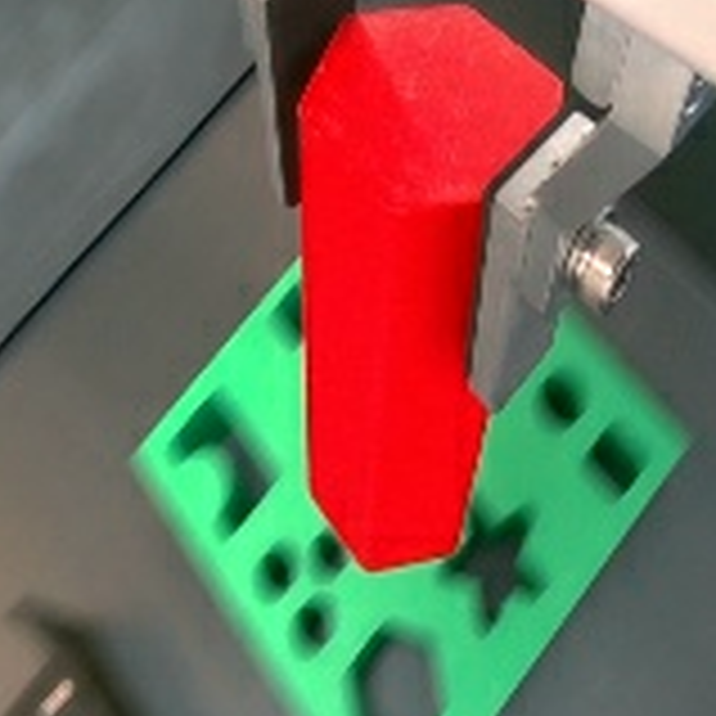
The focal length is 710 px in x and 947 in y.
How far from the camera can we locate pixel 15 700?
440 millimetres

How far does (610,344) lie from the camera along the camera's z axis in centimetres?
45.7

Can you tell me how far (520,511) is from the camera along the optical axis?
389 mm

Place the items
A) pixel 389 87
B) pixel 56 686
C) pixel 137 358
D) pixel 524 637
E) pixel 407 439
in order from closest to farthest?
1. pixel 389 87
2. pixel 407 439
3. pixel 524 637
4. pixel 56 686
5. pixel 137 358

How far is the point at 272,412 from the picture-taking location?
16.70 inches

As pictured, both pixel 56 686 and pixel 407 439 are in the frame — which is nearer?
pixel 407 439

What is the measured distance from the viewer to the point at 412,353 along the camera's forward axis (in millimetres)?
138

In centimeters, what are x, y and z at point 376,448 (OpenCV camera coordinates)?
(0.4, 1.5, 15.5)

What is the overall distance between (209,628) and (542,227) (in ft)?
1.265

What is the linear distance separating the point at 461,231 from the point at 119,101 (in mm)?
466

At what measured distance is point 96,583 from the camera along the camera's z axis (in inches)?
18.18

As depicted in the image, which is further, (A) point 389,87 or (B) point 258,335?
(B) point 258,335

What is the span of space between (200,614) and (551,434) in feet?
0.769

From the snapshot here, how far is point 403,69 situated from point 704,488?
14.37 inches

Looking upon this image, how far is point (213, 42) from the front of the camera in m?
0.546

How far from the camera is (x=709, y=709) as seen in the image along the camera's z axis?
1.270 ft

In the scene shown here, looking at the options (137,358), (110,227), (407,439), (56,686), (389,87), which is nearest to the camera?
(389,87)

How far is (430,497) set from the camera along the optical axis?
171 mm

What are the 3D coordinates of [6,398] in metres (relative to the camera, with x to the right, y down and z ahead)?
(-0.254, 0.022, 0.510)

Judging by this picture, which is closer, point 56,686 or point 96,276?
point 56,686

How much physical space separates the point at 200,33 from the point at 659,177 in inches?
13.44

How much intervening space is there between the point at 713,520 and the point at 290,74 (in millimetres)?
376

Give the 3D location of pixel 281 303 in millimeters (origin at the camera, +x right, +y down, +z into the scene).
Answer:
(-48, -25, 447)
